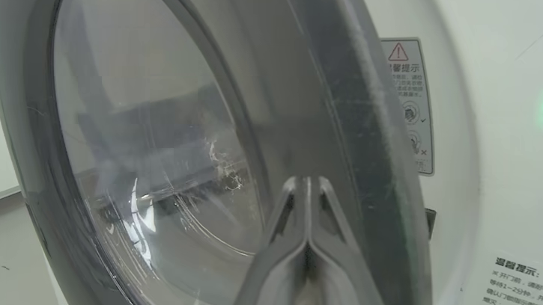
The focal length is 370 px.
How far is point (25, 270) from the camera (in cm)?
86.5
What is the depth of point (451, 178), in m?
0.209
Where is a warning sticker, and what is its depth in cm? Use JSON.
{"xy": [401, 48], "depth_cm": 19.8}
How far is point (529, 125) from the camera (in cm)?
16.9
